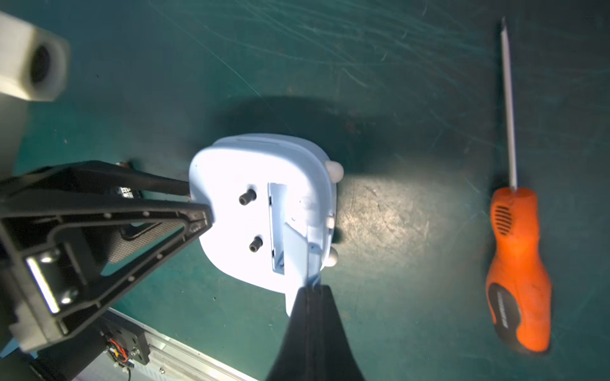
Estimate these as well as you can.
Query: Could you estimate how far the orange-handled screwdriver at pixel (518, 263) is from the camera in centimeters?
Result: Approximately 10.7 centimetres.
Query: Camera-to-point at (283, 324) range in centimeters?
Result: Approximately 20.7 centimetres.
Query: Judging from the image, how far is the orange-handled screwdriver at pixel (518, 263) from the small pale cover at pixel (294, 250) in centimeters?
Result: Approximately 11.2 centimetres.
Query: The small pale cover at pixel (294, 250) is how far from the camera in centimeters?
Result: Approximately 9.6 centimetres.
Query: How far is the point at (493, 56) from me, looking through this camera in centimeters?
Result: Approximately 9.9 centimetres.
